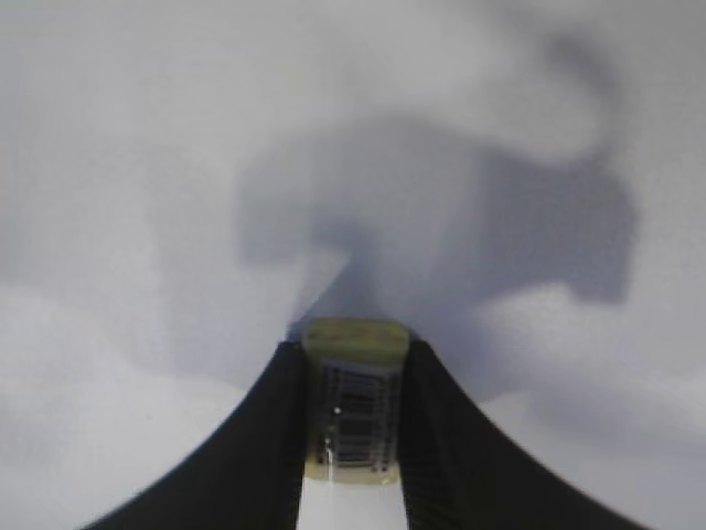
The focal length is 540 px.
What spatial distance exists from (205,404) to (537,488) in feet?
0.27

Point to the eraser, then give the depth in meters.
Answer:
(353, 410), 0.108 meters

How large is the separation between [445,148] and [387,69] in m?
0.02

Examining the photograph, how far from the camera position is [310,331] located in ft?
0.36

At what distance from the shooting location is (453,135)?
0.326 ft

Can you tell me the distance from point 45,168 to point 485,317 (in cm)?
9.3

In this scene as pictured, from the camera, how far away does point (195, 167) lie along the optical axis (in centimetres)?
10.6

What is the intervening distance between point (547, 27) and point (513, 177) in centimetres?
2.6

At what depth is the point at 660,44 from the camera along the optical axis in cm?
9.1

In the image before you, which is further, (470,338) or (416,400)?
(470,338)

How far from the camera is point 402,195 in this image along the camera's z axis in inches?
4.10

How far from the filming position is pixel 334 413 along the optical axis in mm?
109

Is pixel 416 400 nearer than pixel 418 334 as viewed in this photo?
Yes

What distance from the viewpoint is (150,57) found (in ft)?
0.33

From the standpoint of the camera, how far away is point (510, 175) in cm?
10.1

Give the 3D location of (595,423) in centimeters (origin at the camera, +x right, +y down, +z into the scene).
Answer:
(5.2, 3.9, 11.8)

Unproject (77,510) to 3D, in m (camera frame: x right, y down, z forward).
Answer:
(-0.072, 0.069, 0.140)
